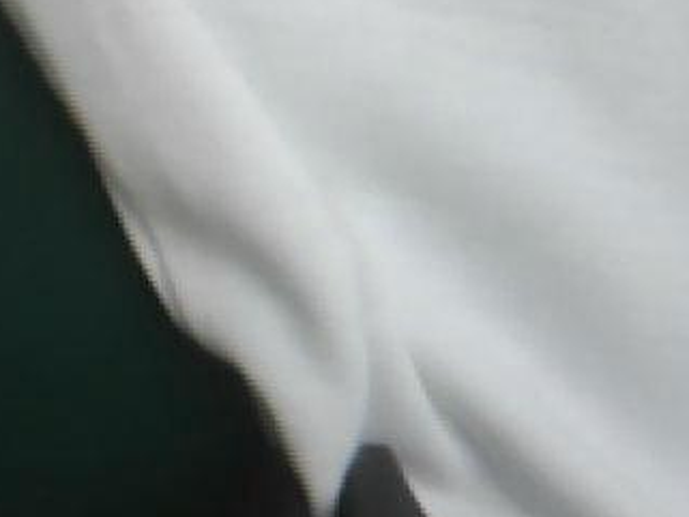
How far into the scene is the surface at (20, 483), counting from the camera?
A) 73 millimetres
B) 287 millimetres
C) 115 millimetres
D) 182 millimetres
C)
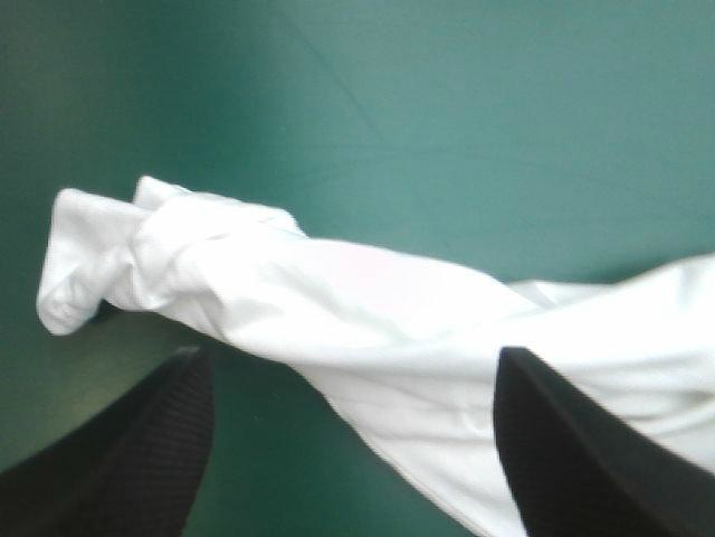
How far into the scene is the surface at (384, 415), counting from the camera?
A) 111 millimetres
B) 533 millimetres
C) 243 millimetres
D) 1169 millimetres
C)
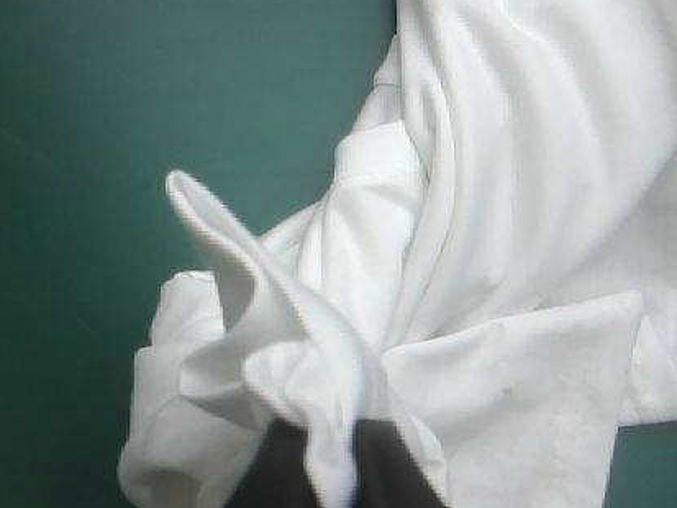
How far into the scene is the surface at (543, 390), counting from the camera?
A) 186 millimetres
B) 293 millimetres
B)
